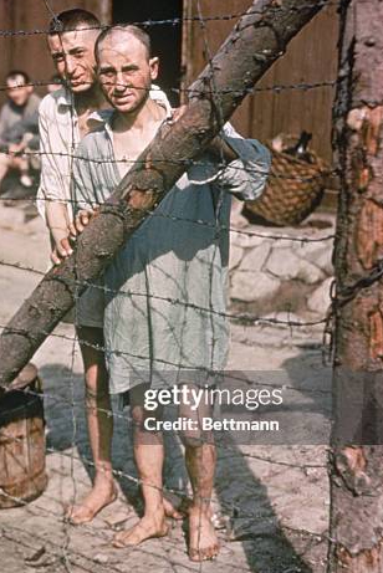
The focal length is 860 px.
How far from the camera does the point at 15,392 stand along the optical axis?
4.20m

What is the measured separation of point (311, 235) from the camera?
25.4 feet

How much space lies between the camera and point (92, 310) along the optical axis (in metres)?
3.92

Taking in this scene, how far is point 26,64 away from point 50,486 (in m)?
6.84

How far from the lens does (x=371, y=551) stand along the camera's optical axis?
102 inches

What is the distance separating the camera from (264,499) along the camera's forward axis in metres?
4.22

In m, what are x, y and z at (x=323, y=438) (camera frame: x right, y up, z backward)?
(0.76, -0.87, -4.94)

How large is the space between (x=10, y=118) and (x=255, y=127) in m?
3.10

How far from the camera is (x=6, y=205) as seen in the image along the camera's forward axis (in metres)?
9.49

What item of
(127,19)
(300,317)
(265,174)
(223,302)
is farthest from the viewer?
(127,19)

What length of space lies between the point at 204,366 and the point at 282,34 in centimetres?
154

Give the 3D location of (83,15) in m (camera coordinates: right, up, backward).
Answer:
(-0.50, 1.27, -4.02)

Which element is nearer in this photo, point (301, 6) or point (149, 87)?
point (301, 6)

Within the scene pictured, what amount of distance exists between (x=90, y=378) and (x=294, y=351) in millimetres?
2587

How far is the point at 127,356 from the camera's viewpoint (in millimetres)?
3661

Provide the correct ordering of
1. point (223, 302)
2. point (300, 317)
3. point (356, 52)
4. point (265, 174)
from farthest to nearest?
1. point (300, 317)
2. point (223, 302)
3. point (265, 174)
4. point (356, 52)

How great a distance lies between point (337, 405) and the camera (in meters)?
2.61

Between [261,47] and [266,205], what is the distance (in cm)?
522

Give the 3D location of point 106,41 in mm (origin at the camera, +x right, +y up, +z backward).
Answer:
(-333, 959, -3358)

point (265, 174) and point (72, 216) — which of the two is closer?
point (265, 174)

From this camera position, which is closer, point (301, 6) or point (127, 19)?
point (301, 6)

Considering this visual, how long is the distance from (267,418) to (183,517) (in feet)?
4.40

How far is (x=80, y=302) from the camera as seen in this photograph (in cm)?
398
